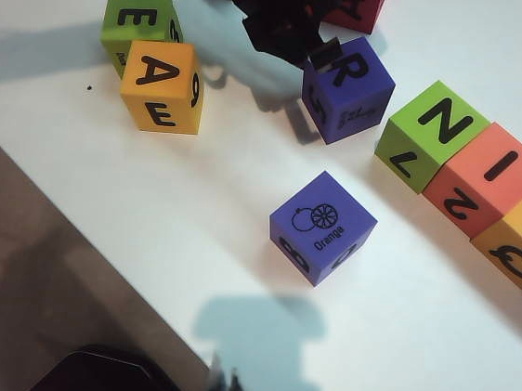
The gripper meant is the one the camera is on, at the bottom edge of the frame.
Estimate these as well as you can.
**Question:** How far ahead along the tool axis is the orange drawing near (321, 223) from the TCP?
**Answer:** Still 17.8 cm.

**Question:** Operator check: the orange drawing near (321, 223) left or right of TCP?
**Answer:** From what I can see, right.

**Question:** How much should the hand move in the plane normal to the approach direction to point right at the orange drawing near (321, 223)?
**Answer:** You'd move 4.2 cm right and 6.6 cm down.

